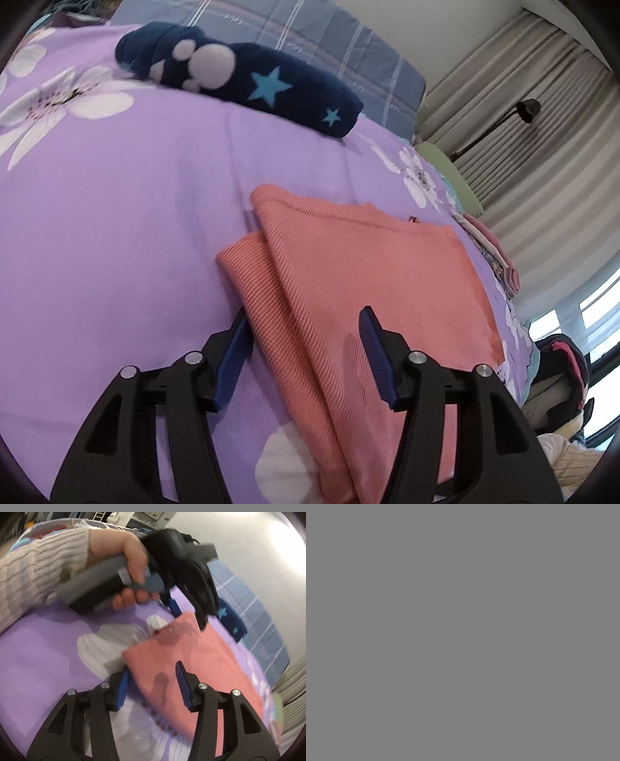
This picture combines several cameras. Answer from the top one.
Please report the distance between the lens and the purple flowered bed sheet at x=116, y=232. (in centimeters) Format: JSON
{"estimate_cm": 9.0}
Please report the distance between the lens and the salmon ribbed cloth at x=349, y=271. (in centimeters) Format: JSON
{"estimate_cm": 16.4}
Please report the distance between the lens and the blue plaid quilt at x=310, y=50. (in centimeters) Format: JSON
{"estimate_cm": 65.6}
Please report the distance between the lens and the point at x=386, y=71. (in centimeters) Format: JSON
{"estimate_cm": 88.2}
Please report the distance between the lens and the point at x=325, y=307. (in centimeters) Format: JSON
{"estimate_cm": 13.0}
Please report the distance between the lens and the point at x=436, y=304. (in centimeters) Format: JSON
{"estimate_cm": 22.7}
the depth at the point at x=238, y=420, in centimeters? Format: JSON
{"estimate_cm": 7.9}
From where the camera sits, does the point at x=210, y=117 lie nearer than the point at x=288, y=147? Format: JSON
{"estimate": true}
